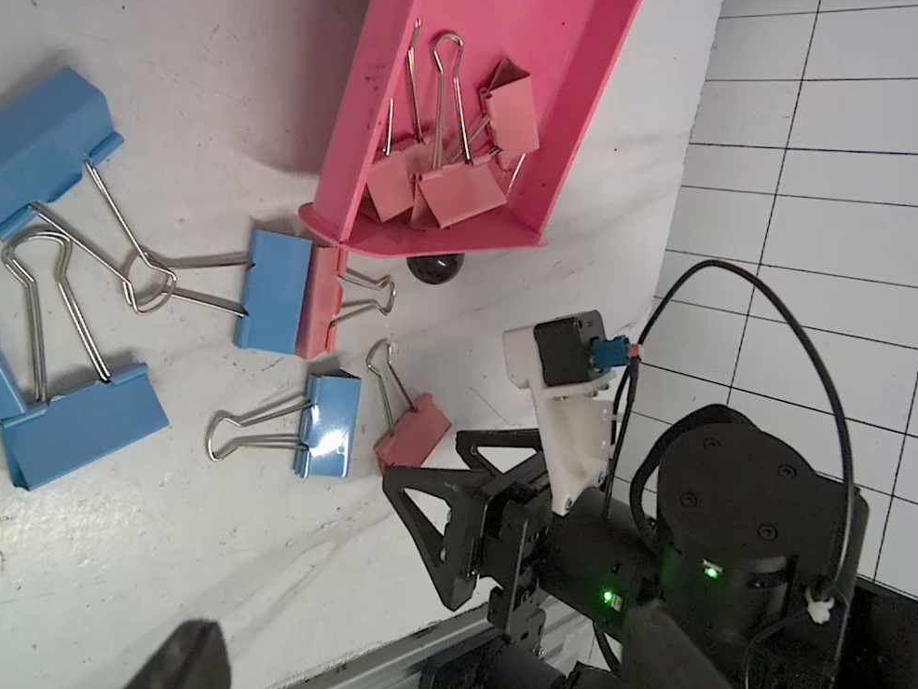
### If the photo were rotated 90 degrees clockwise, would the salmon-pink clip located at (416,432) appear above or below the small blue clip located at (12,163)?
Below.

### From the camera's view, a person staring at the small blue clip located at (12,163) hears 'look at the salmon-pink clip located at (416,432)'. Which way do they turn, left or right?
Right.

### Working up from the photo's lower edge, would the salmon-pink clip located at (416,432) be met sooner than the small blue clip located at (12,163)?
Yes.

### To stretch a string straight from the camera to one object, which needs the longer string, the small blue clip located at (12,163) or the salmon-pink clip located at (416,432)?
The salmon-pink clip.

